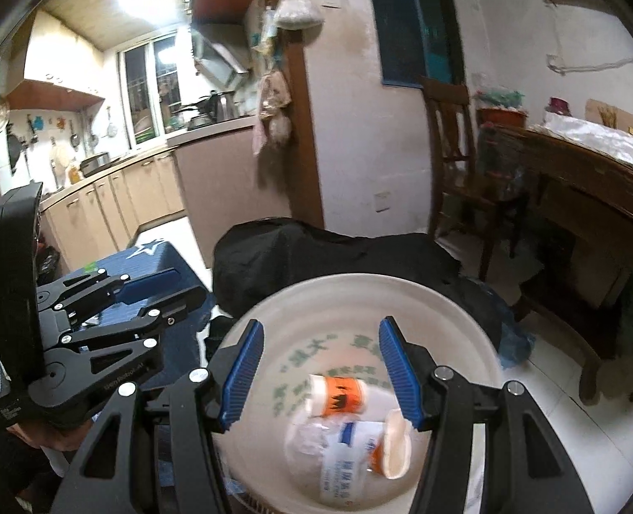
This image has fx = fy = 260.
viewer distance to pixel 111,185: 170.8 centimetres.
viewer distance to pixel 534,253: 105.4 centimetres.
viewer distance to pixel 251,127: 105.5 centimetres.
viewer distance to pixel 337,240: 110.5 centimetres.
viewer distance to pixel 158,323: 12.6 centimetres.
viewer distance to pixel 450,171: 121.5 centimetres.
